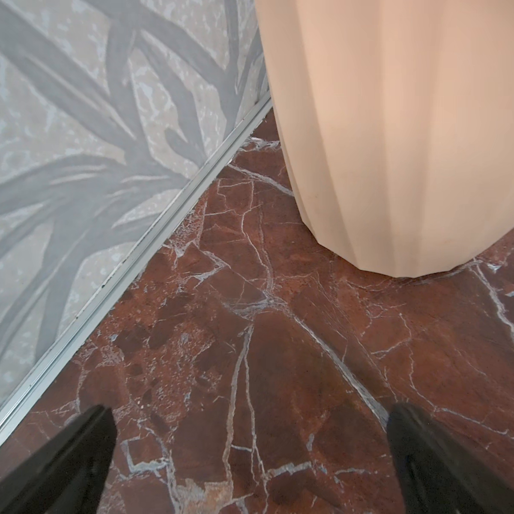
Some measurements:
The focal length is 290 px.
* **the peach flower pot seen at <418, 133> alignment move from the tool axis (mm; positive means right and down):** [+58, -78]
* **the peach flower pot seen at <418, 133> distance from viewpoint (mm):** 98
